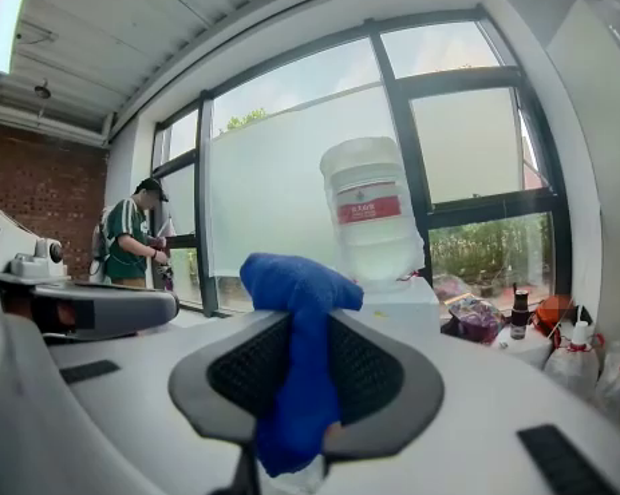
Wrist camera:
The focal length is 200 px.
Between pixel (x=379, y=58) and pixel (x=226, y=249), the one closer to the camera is pixel (x=379, y=58).
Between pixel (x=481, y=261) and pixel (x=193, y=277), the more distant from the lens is pixel (x=193, y=277).
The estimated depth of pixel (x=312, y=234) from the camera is 1.37 m.
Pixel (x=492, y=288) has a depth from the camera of 1.11 m.
